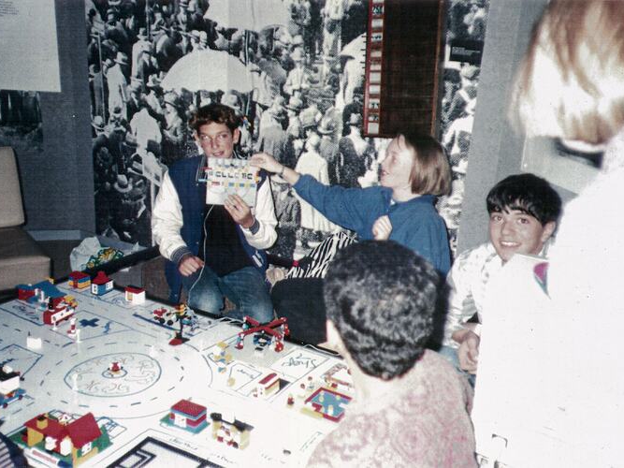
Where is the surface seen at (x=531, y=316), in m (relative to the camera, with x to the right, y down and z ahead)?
(0.44, 0.17, 1.04)

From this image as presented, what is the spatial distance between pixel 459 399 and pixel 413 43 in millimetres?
2370

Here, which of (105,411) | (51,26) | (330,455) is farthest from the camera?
(51,26)

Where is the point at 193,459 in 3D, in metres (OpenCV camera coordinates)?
(-0.30, 0.57, 1.34)

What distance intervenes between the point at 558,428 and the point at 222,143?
2209 millimetres

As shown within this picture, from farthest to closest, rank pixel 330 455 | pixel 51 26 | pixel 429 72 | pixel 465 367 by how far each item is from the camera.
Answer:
pixel 51 26 > pixel 429 72 > pixel 465 367 > pixel 330 455

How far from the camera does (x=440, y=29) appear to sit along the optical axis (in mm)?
2883

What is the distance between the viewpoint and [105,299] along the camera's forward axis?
87.9 inches

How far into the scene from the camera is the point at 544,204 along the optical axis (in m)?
2.07

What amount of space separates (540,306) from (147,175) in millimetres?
3770

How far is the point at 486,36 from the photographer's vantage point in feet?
9.13

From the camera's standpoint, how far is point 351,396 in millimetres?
1594

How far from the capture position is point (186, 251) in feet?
9.10

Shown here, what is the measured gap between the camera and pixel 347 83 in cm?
329

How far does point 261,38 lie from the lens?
3.47 meters

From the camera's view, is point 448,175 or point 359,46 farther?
point 359,46

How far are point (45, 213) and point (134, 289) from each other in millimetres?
3069

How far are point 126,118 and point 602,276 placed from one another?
3.98 m

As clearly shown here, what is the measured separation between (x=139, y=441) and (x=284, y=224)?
7.94ft

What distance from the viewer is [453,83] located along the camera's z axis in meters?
2.94

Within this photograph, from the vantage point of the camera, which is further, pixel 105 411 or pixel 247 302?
pixel 247 302

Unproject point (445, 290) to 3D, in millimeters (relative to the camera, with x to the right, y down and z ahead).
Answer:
(604, 255, 2354)

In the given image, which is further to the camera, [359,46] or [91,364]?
[359,46]
